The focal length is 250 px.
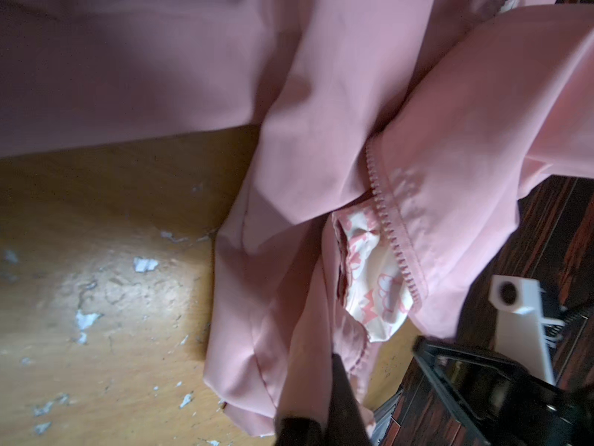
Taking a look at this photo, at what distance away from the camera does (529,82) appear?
9.1cm

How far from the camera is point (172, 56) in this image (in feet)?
0.27

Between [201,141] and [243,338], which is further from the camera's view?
[243,338]

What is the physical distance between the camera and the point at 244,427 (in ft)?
0.58

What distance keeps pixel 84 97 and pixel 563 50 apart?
16.3 cm

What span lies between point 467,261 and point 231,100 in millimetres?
125

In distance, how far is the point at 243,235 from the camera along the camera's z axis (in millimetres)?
119

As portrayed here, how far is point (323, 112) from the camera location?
0.318 feet

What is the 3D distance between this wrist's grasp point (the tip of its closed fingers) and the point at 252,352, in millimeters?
56

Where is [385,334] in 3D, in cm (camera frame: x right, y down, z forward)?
(5.2, 6.1, 14.1)

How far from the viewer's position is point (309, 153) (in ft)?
0.34

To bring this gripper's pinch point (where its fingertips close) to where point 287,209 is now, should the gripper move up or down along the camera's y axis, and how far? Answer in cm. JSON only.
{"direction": "up", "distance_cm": 5.8}

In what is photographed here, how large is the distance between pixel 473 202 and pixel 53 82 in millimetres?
142

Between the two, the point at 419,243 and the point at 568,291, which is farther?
the point at 568,291

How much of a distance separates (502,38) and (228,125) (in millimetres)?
124

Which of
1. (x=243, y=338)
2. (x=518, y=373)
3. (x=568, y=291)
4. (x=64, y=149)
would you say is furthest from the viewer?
(x=568, y=291)

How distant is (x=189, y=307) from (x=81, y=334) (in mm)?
38

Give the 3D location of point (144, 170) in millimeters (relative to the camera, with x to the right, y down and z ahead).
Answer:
(-53, -17, 94)

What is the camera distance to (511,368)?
185 millimetres

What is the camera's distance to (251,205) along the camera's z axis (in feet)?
0.37

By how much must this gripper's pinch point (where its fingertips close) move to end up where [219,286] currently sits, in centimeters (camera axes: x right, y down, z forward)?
(-4.6, -2.3, 3.4)

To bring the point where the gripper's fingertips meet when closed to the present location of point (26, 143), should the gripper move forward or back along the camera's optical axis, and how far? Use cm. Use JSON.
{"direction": "back", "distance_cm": 1.8}

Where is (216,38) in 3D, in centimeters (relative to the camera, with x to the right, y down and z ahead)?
(-2.5, -5.6, 8.5)

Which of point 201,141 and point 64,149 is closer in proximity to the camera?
point 64,149

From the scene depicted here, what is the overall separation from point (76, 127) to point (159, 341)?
8.7 cm

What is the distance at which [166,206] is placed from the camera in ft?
0.34

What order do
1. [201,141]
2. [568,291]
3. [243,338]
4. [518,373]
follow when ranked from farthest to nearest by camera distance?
[568,291], [518,373], [243,338], [201,141]
